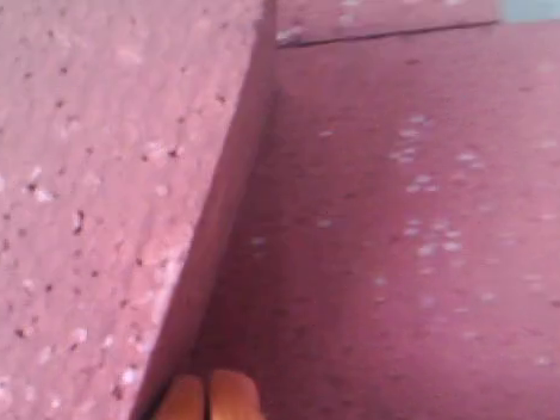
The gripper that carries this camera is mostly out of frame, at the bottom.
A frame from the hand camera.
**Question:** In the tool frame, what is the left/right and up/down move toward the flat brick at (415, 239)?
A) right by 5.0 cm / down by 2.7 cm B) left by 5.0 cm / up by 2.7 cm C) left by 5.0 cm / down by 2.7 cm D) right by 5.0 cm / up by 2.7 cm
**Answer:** D

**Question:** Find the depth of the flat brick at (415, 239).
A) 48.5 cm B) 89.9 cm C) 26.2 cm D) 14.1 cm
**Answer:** D

